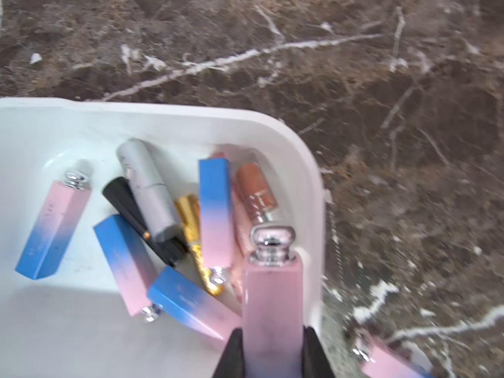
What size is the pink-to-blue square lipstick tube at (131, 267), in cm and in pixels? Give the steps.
Actual size ≈ 7.8 cm
Edge pixels: (110, 216), (153, 319)
Size in pixels = √((153 − 110)² + (319 − 216)²) = 112 px
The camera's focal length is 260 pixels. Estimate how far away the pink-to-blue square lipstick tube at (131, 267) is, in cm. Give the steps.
Distance from the camera = focal length × actual size ÷ size in pixels = 260 × 7.8 ÷ 112 = 18.1 cm
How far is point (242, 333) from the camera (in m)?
0.077
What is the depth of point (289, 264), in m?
0.082
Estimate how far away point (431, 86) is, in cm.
21.9
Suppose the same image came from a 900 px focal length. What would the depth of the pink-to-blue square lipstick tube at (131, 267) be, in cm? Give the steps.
Distance from the camera = focal length × actual size ÷ size in pixels = 900 × 7.8 ÷ 112 = 62.7 cm
